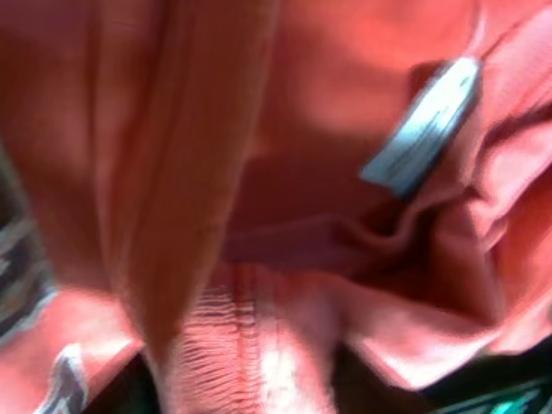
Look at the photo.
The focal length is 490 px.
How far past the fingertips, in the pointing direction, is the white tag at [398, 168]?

3 centimeters

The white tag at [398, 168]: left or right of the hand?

right

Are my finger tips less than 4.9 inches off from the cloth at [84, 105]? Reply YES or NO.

YES

